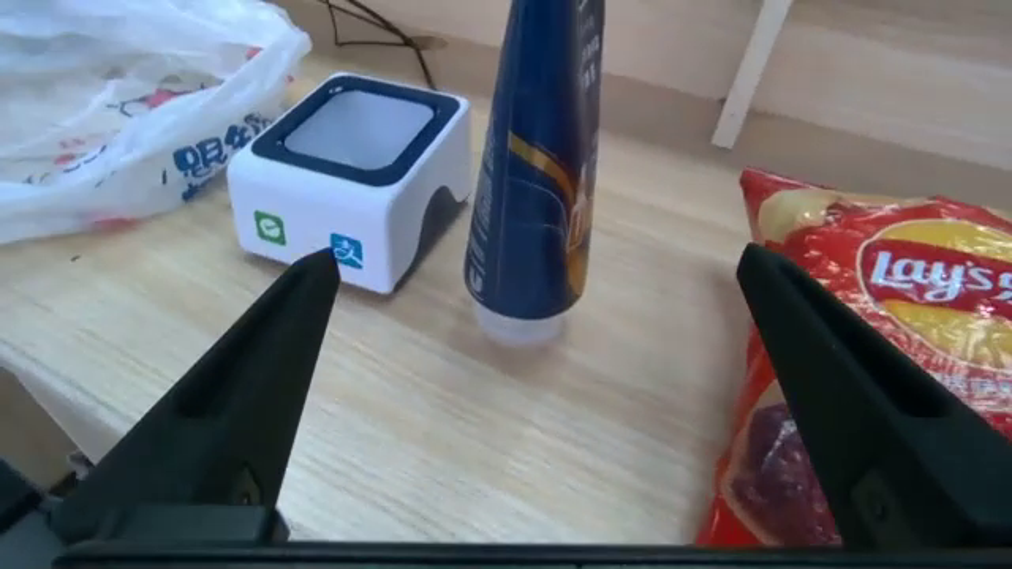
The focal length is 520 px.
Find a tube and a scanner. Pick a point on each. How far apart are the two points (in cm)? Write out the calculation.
Tube: pixel (538, 174), depth ≈ 18.6 cm
Scanner: pixel (351, 179), depth ≈ 25.4 cm
Gap in the image plane ≈ 8.8 cm
Depth gap = 25.4 - 18.6 = 6.8 cm
Straight-line distance = √(gap in the image plane² + depth gap²) = √(8.8² + 6.8²) = 11.1 cm
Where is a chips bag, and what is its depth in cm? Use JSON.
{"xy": [933, 329], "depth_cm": 18.5}
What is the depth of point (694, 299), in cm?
29.2
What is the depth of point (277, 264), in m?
0.29
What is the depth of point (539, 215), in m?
0.20
